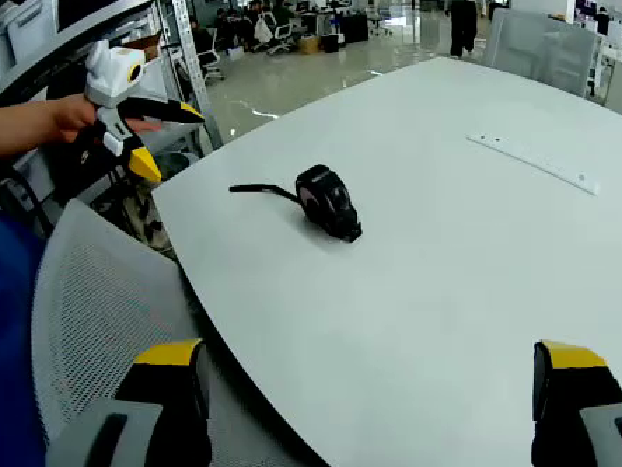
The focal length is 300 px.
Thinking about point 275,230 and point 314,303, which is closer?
point 314,303

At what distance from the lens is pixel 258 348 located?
1.062 ft

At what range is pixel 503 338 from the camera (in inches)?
10.17

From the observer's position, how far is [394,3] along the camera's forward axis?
457.0cm

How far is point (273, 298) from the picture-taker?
1.210 ft

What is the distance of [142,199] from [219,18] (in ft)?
18.234

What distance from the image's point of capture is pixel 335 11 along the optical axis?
13.292 ft

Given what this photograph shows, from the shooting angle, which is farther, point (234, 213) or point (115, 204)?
point (115, 204)

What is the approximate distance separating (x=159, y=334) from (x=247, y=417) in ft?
0.424

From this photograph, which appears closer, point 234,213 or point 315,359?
point 315,359

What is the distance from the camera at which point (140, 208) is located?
1.150 meters

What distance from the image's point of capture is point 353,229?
40.1cm

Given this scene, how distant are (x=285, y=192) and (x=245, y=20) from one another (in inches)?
232.15

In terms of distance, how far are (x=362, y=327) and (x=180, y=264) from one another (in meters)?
0.310

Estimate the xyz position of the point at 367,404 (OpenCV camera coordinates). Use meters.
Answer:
(0.048, 0.169, 0.255)

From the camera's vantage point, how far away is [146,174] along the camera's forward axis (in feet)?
1.042

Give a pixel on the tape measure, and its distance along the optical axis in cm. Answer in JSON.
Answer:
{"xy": [327, 201], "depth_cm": 38.3}

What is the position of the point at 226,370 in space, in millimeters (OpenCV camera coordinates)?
(-107, 164, 322)
